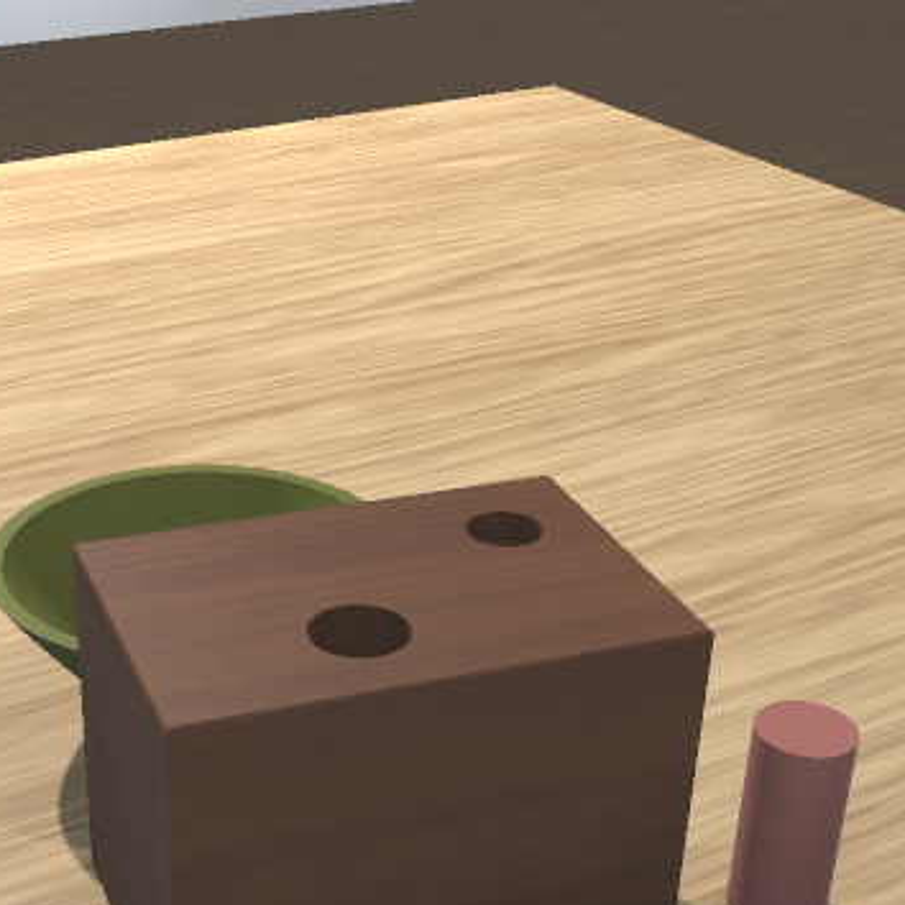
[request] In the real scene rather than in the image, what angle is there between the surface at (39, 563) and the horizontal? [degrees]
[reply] 54
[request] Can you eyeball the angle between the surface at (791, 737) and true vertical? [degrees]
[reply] 89
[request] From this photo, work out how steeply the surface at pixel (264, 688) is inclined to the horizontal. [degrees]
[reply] 0
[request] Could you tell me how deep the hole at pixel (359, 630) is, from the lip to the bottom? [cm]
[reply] 1
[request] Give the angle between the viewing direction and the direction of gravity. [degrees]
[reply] 65
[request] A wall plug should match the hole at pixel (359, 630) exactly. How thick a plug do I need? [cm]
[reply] 2
